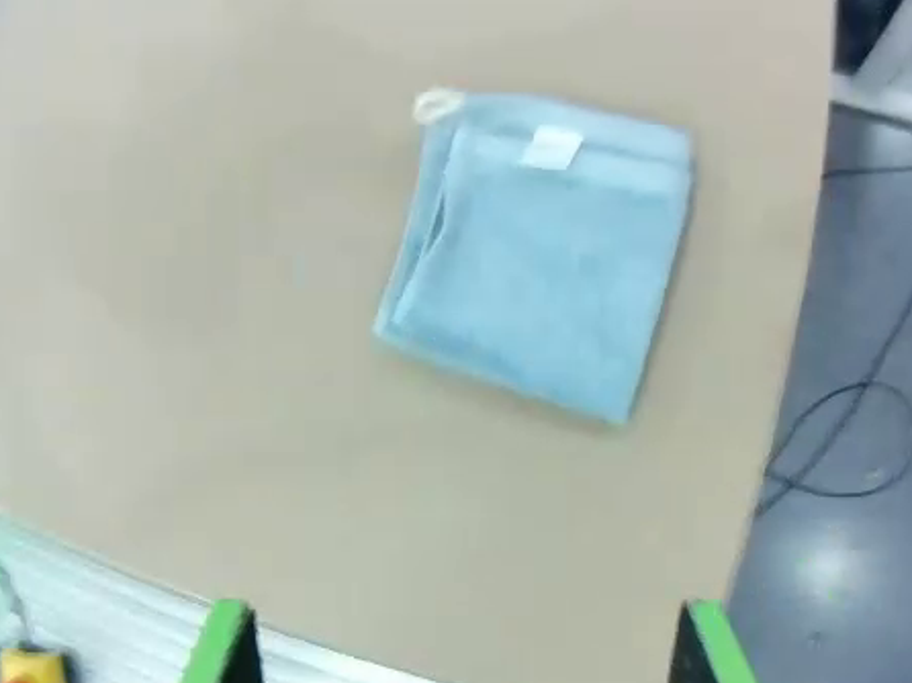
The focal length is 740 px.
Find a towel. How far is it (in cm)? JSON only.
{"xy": [540, 252], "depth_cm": 46.1}
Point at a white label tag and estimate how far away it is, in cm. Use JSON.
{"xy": [553, 144], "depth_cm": 46.1}
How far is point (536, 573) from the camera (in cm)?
50.2
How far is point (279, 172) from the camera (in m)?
0.527
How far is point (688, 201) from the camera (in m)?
0.461
